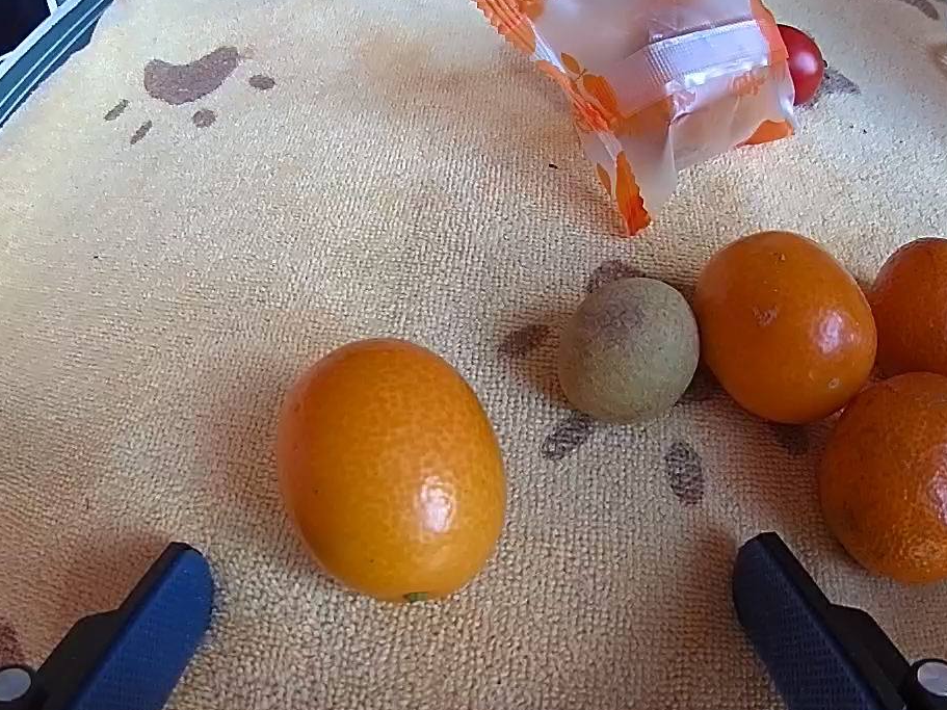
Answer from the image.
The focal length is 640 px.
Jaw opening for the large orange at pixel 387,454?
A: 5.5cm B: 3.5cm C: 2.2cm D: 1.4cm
B
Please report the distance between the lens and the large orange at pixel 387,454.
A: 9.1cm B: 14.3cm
A
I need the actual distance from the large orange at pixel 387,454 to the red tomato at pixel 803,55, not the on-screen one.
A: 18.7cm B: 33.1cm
A
